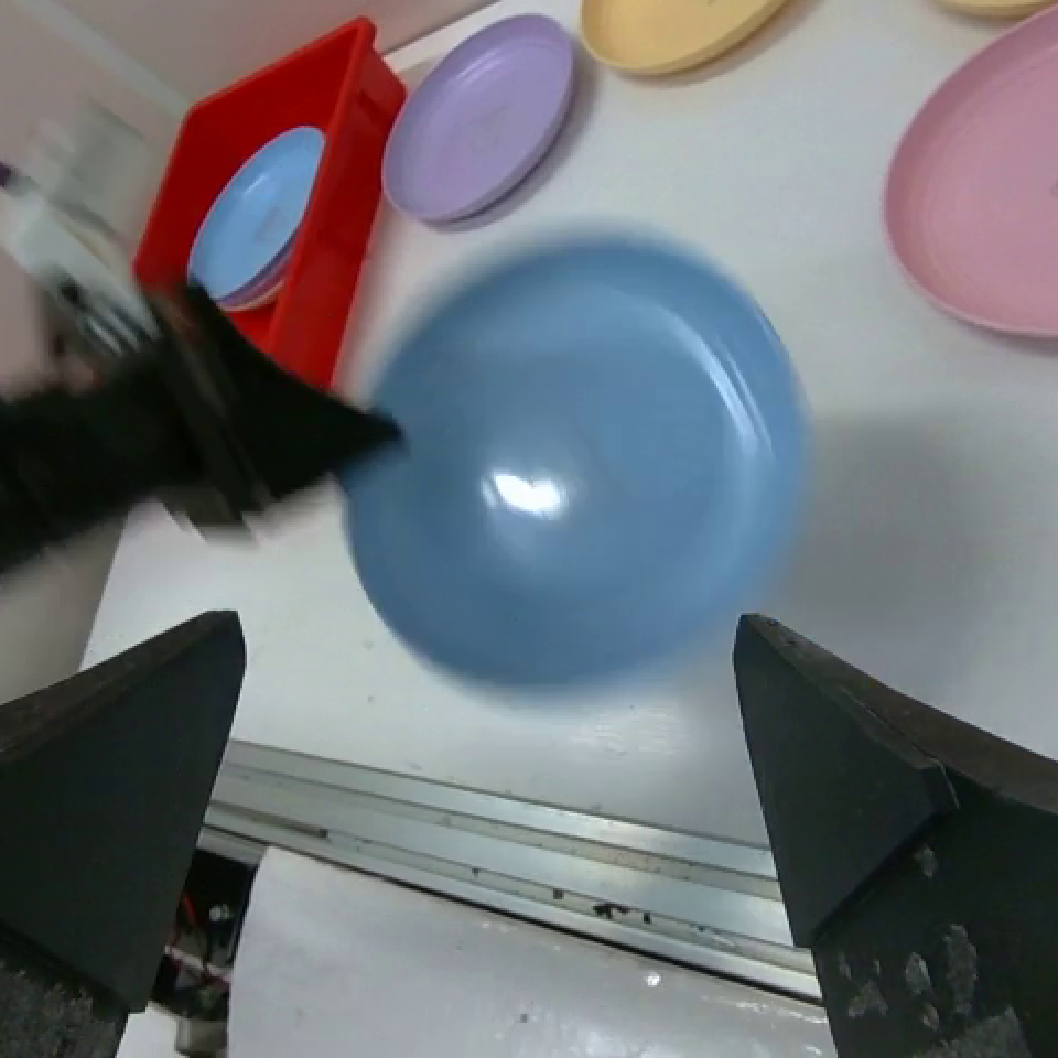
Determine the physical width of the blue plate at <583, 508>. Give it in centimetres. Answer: 18.7 cm.
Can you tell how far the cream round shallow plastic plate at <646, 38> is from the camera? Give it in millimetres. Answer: 654 mm.
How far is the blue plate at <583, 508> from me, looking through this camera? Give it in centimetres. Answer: 35.6 cm.
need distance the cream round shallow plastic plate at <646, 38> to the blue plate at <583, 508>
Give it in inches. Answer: 18.7 in.
